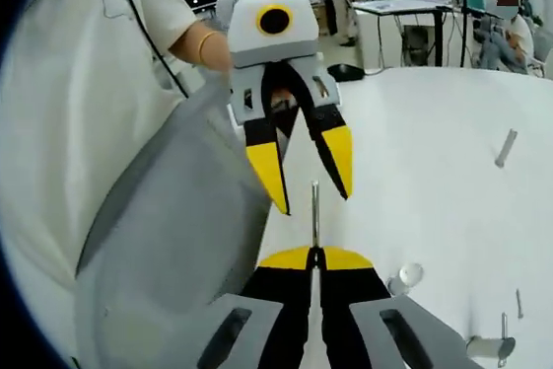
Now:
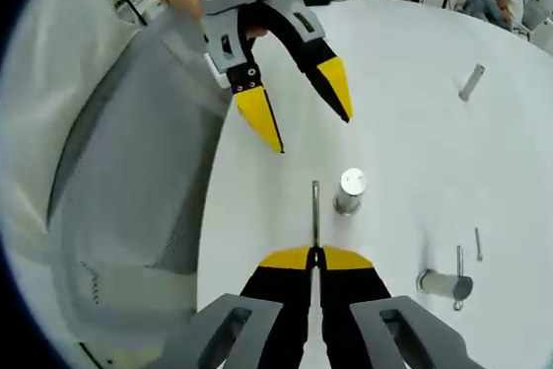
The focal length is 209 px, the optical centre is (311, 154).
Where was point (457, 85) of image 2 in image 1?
[493, 153]
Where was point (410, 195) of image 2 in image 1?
[456, 272]
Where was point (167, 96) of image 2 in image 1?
[207, 170]
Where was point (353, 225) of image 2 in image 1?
hidden
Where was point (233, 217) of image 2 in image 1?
hidden
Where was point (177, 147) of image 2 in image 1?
[217, 223]
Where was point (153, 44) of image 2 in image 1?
[194, 115]
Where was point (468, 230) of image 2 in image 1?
[509, 293]
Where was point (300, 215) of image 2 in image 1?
hidden
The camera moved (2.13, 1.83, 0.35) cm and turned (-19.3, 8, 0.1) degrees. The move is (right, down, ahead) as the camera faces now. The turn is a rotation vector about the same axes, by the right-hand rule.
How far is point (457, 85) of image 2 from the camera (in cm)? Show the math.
In image 1: (493, 153)
Lens distortion: too large to triangulate
Depth ≈ 25.4 cm
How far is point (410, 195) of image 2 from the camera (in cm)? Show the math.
In image 1: (456, 272)
Lens distortion: too large to triangulate
Depth ≈ 19.1 cm
